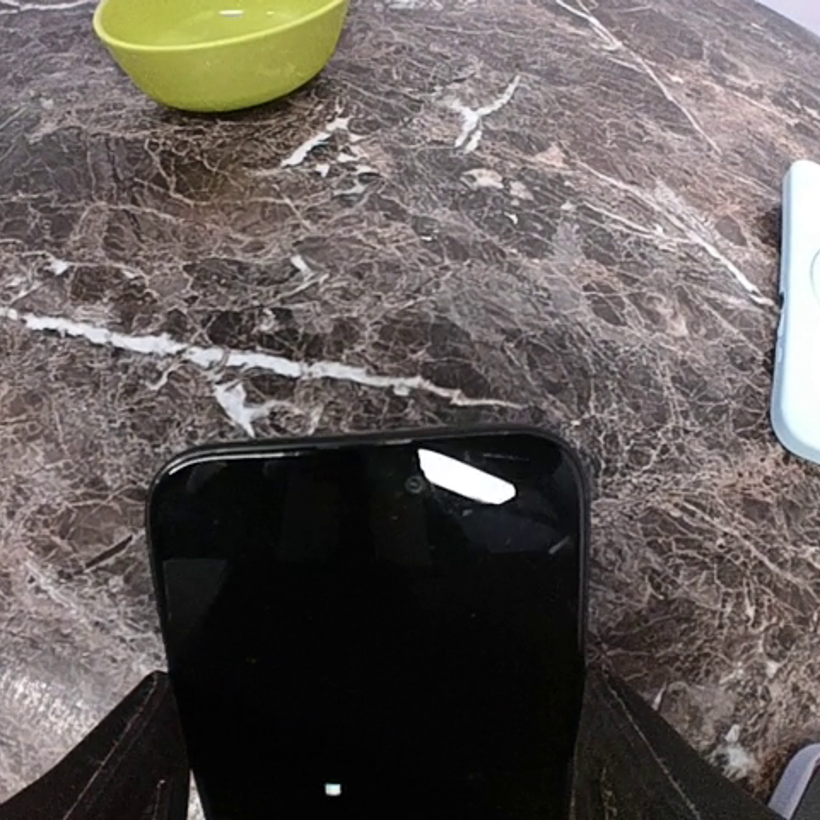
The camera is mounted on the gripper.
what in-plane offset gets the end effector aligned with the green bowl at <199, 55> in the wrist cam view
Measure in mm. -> left 66, then up 126
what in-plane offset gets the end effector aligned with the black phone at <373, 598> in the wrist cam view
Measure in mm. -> left 1, then up 23
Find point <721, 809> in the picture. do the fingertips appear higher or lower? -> higher
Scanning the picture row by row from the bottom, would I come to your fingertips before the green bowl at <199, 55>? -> yes
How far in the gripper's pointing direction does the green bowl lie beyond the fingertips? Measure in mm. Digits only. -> 152
